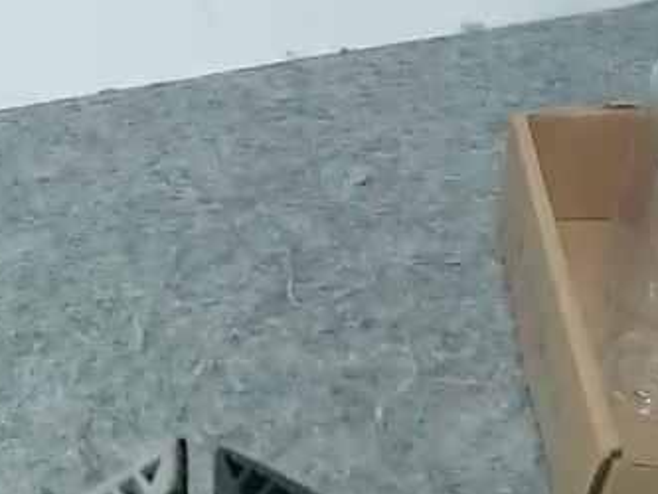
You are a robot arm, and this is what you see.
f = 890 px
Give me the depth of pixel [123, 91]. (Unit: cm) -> 40.6 centimetres, roughly.
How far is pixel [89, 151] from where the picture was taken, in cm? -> Pixel [89, 151] sits about 37.4 centimetres away.
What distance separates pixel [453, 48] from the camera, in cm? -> Its depth is about 42.3 centimetres.
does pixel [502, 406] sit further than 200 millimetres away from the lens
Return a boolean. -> True
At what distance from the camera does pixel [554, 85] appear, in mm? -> About 396 millimetres from the camera.
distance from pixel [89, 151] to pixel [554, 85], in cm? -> ~20.0 centimetres
